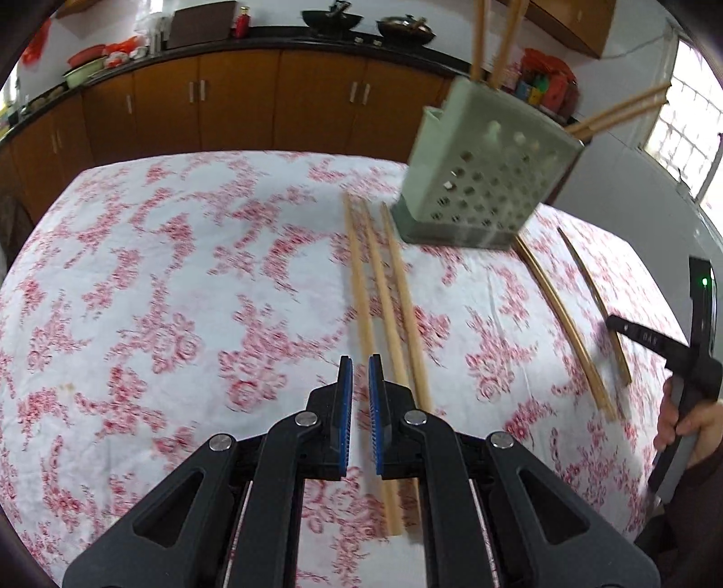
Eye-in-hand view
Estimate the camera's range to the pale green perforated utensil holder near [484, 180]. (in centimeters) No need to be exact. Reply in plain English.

Measured from the camera, the pale green perforated utensil holder near [484, 180] is 19 centimeters away.

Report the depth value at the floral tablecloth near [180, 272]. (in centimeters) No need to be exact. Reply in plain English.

The camera sees the floral tablecloth near [180, 272] at a depth of 17 centimeters.

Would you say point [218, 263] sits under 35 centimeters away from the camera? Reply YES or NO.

YES.

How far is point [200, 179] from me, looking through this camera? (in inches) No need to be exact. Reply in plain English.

Point [200, 179] is at a depth of 9 inches.

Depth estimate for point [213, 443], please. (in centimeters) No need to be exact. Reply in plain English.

The camera is separated from point [213, 443] by 6 centimeters.

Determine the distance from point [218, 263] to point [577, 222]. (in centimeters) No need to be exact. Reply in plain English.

Between point [218, 263] and point [577, 222], the distance is 59 centimeters.

